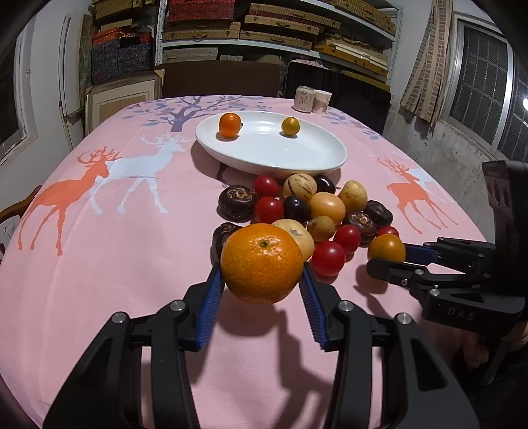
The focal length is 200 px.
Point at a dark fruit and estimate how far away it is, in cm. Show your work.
Pixel: (237, 201)
Edge pixels: (220, 195), (253, 209)
Span in the image = √((253 - 220)² + (209 - 195)²) = 36 px
True span ≈ 3.8 cm
Distance from the camera = focal length · true span / span in the image = 200 · 3.8 / 36 = 21.1 cm
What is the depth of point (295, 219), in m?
0.204
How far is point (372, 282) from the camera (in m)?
0.169
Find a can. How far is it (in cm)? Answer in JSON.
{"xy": [305, 94], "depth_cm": 57.2}
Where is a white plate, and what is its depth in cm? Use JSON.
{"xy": [261, 149], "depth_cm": 32.7}
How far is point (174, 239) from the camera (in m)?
0.179
